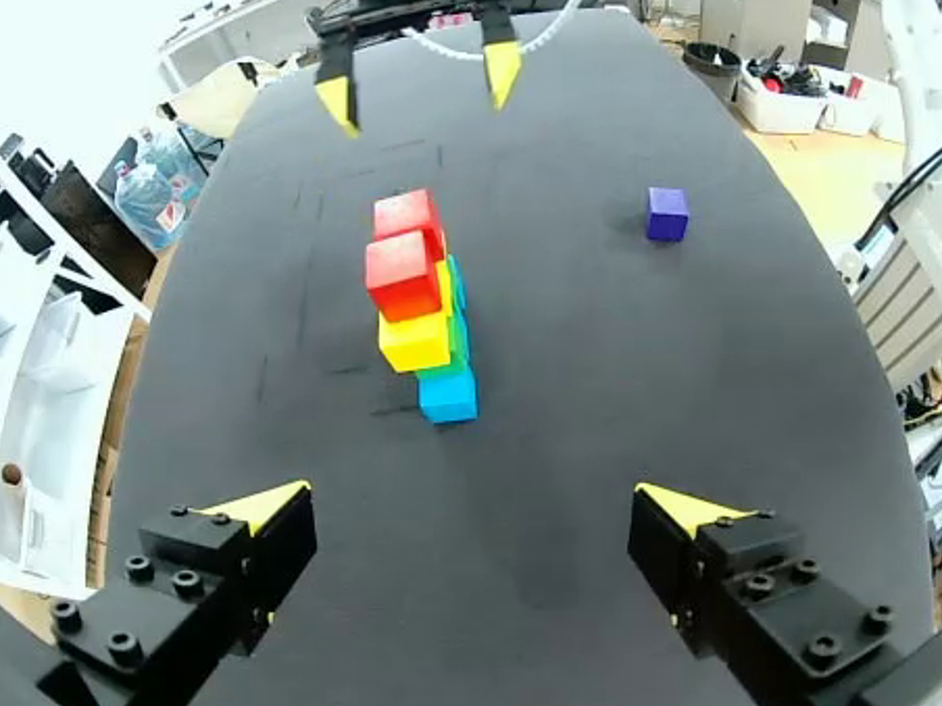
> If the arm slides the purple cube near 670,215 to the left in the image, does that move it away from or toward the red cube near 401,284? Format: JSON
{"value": "toward"}
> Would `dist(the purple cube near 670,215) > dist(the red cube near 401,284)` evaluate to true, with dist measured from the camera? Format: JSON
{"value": "yes"}
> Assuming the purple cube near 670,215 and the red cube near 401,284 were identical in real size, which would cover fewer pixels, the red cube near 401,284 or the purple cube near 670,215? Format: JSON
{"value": "the purple cube"}
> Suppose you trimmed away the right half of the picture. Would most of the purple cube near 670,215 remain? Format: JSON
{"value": "no"}
